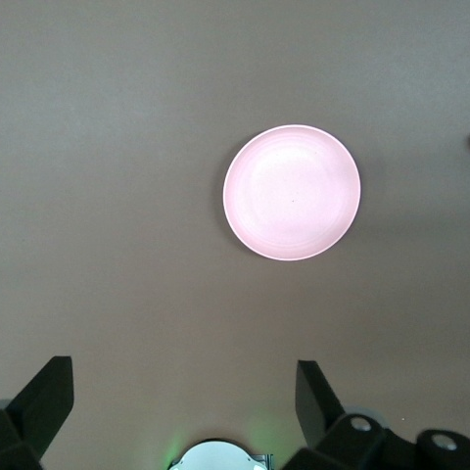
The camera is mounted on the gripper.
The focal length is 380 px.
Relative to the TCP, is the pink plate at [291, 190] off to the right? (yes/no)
Yes
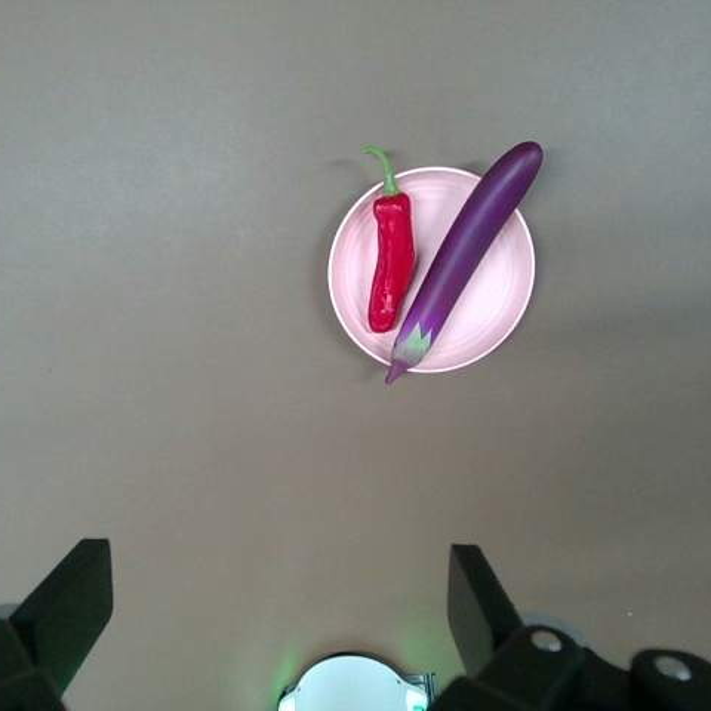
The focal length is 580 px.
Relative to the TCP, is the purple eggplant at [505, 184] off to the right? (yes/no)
Yes
